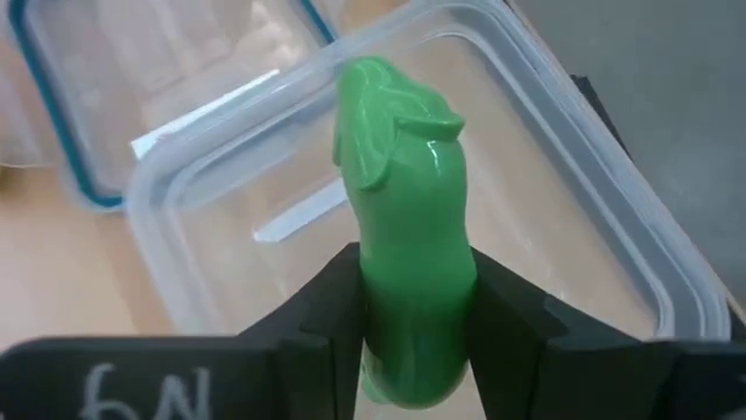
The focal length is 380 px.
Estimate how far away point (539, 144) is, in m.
0.208
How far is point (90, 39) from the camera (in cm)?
23.0
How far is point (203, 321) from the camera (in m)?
0.139
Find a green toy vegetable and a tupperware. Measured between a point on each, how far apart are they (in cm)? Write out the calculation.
Green toy vegetable: at (400, 162), depth ≈ 7.7 cm
Tupperware: at (241, 219), depth ≈ 21.0 cm
Gap in the image plane ≈ 7.9 cm
Depth gap = 21.0 - 7.7 = 13.3 cm
Straight-line distance = √(gap in the image plane² + depth gap²) = √(7.9² + 13.3²) = 15.5 cm
